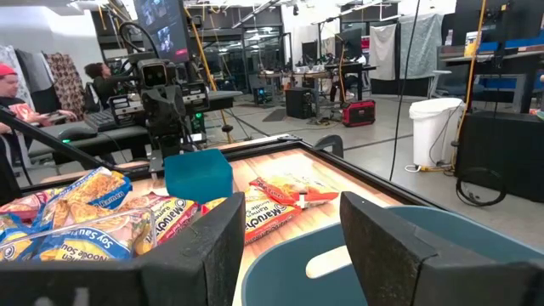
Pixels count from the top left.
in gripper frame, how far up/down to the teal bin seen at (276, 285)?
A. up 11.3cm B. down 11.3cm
B. down 11.3cm
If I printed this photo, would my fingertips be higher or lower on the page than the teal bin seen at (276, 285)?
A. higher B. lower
A. higher
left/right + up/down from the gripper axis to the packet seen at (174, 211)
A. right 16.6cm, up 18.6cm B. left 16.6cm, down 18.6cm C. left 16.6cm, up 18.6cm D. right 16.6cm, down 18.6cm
B. left 16.6cm, down 18.6cm
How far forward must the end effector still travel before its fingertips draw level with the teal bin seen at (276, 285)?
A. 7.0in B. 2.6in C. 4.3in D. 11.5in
B. 2.6in
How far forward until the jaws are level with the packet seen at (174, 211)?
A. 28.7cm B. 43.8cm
A. 28.7cm
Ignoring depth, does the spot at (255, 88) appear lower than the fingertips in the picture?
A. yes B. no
B. no
